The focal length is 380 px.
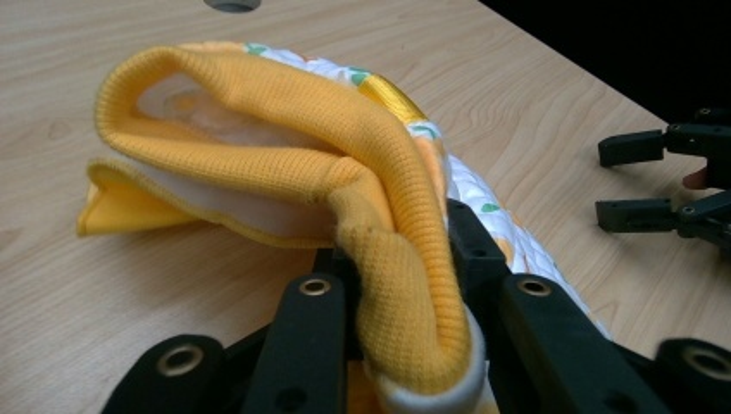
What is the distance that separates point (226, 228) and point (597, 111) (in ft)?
1.10

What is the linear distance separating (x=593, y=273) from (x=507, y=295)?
0.20 m

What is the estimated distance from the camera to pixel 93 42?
0.866ft

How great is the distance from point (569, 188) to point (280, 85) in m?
0.25

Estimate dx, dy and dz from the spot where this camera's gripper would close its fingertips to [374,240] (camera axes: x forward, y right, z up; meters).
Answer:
(-0.036, -0.008, 0.001)

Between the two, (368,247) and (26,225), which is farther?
(26,225)

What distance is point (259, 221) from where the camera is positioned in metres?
0.12

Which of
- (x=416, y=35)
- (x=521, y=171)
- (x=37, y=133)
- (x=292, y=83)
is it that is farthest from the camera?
(x=416, y=35)

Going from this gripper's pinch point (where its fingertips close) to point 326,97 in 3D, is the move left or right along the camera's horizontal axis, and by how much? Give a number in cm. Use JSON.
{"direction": "left", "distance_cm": 1.9}

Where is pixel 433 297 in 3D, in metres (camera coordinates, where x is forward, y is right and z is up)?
(0.076, 0.014, -0.018)

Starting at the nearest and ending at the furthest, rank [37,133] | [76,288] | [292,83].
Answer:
[292,83]
[76,288]
[37,133]

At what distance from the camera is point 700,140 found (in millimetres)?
248

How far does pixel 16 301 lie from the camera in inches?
6.38

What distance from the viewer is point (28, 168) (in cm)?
19.9

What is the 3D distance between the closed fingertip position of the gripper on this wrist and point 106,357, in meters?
0.14

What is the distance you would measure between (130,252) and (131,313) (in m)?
0.03

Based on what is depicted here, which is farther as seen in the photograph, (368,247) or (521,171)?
(521,171)

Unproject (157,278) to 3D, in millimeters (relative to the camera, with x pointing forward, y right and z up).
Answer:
(179, -100, -34)

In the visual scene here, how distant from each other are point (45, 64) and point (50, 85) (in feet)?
0.07

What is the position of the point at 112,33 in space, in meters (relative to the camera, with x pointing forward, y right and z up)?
(0.273, -0.186, 0.128)

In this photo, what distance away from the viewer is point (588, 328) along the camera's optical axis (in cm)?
6.1

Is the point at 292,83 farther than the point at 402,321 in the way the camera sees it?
Yes

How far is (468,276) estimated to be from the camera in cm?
8.1

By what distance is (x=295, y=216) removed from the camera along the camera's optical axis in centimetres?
11.3

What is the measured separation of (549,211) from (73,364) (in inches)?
10.78

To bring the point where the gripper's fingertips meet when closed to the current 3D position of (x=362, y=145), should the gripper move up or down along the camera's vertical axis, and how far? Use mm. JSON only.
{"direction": "up", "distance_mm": 22}

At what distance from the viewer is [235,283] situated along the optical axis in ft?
0.61
